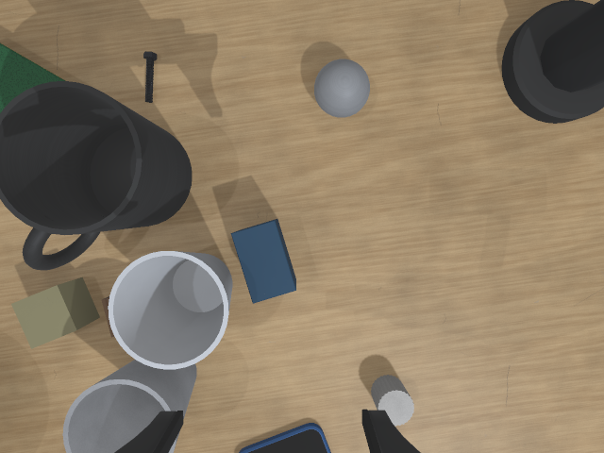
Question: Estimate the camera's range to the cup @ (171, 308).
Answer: Roughly 317 millimetres

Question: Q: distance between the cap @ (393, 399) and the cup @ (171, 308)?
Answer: Roughly 183 millimetres

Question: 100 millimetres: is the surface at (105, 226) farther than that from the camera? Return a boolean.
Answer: True

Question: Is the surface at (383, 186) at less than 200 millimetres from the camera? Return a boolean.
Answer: False

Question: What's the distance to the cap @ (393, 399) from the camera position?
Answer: Roughly 312 millimetres

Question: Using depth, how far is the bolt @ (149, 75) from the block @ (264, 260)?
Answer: Roughly 173 millimetres

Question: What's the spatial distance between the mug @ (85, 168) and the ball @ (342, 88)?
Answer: Roughly 204 millimetres

